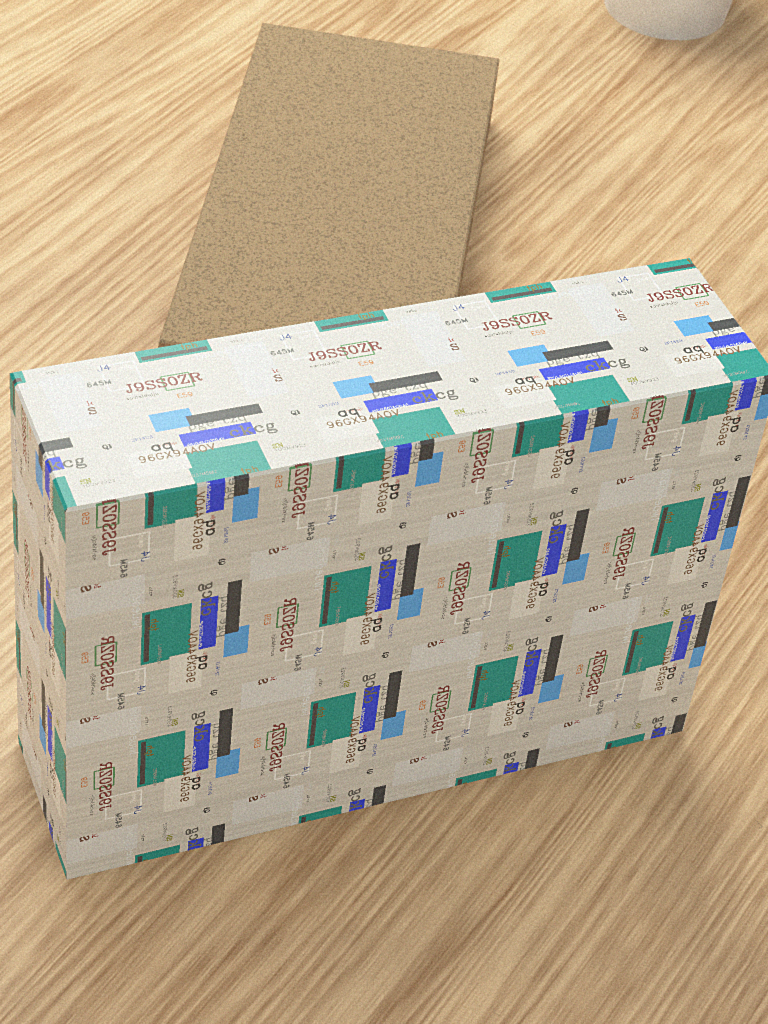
Tell me the distance from the camera to the box at (370, 554). Give it in centimetres.

around 65.6cm

Tell me the distance from the camera to the point at (382, 444). Give it in centimetres.

around 63.1cm

Tell me the distance from the camera to the point at (313, 388). Give it in centimetres.

around 64.5cm

